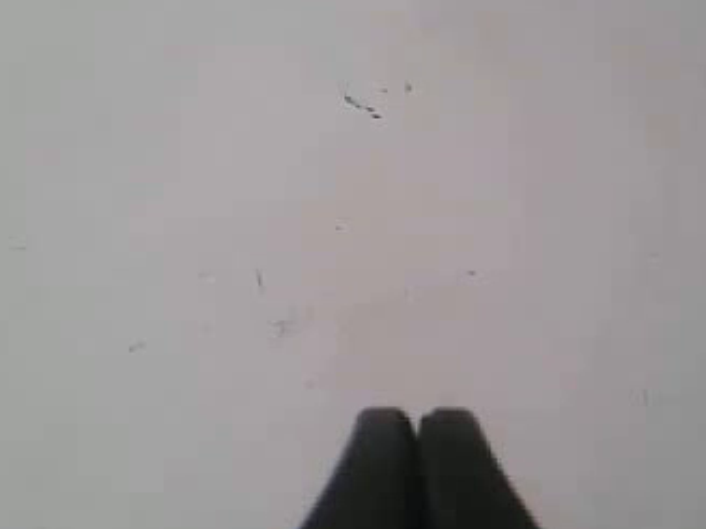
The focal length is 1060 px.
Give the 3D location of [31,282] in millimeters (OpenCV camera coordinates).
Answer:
(-82, 4, 277)

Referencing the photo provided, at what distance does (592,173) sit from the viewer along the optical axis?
29.8cm

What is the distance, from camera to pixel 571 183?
0.971ft

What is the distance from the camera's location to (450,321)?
10.50 inches

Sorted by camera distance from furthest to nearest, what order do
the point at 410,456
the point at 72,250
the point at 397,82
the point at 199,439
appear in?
the point at 397,82
the point at 72,250
the point at 199,439
the point at 410,456

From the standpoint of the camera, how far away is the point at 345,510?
9.3cm

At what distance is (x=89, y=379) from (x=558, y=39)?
180 mm

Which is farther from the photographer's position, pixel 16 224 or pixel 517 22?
pixel 517 22

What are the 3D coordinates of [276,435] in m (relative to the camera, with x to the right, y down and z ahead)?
(-0.017, 0.039, 0.248)

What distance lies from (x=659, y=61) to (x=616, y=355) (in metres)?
0.116

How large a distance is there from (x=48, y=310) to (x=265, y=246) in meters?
0.057

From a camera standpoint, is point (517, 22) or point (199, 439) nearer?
point (199, 439)

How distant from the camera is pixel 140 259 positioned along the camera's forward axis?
28.1 cm

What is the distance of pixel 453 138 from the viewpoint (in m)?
0.308

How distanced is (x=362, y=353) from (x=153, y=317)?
0.176 ft

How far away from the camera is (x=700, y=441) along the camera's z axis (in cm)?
24.4

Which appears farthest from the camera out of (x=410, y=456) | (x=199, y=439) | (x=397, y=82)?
(x=397, y=82)

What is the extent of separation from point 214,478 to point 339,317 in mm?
51

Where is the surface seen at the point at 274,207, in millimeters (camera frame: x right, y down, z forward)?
(-22, -16, 292)

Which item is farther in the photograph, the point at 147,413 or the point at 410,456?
the point at 147,413

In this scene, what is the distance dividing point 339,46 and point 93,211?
0.096 metres

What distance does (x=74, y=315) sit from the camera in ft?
0.887

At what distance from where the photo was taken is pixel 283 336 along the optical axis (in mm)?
265
